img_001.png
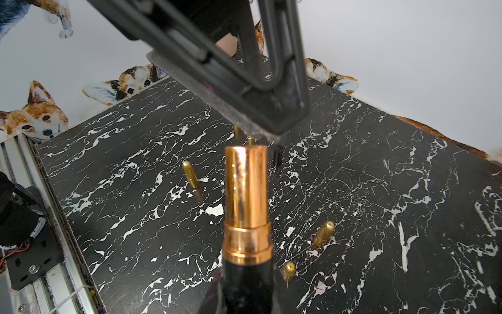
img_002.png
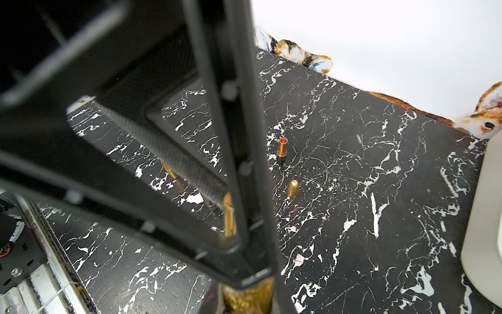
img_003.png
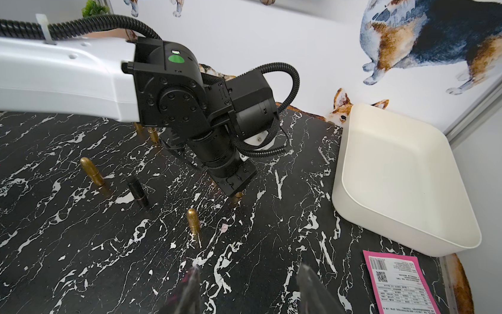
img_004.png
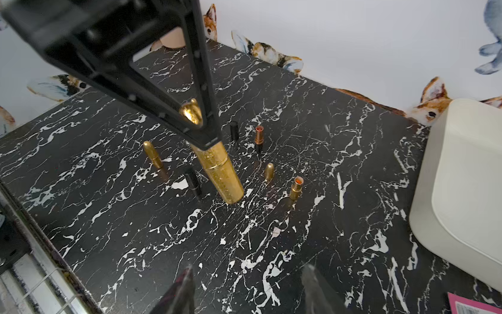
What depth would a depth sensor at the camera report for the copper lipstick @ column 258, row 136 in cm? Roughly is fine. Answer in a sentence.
The camera depth at the copper lipstick @ column 258, row 136 is 43 cm.
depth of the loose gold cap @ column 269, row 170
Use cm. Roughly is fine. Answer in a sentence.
The distance from the camera to the loose gold cap @ column 269, row 170 is 42 cm.
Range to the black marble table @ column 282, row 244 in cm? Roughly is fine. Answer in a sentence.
The black marble table @ column 282, row 244 is at a depth of 35 cm.
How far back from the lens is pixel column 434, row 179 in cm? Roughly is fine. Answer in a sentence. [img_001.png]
The estimated depth of pixel column 434, row 179 from the camera is 41 cm.
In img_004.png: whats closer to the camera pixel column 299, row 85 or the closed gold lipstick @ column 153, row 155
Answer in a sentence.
The nearer to the camera, of pixel column 299, row 85 and the closed gold lipstick @ column 153, row 155, is the closed gold lipstick @ column 153, row 155.
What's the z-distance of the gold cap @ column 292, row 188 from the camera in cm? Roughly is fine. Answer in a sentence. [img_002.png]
The range from the camera to the gold cap @ column 292, row 188 is 37 cm.
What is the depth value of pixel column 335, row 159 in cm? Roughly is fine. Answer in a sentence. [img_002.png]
Pixel column 335, row 159 is at a depth of 43 cm.
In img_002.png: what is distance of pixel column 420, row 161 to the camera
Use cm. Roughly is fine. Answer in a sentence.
The camera is separated from pixel column 420, row 161 by 42 cm.
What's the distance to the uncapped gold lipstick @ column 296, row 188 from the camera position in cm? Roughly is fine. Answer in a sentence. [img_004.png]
The camera depth at the uncapped gold lipstick @ column 296, row 188 is 37 cm.
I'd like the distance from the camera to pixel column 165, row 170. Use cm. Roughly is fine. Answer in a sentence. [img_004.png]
The distance from the camera to pixel column 165, row 170 is 44 cm.
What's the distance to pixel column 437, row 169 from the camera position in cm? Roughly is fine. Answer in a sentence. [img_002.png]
The estimated depth of pixel column 437, row 169 from the camera is 40 cm.
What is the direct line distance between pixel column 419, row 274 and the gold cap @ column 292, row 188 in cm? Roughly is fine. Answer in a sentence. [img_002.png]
A straight line from pixel column 419, row 274 to the gold cap @ column 292, row 188 would be 23 cm long.
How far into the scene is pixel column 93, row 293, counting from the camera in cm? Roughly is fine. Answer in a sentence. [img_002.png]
The z-distance from the camera to pixel column 93, row 293 is 32 cm.
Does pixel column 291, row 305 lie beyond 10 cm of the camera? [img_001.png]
Nope.
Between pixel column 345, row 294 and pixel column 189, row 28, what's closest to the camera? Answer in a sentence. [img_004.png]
Between pixel column 345, row 294 and pixel column 189, row 28, the lens is nearest to pixel column 189, row 28.
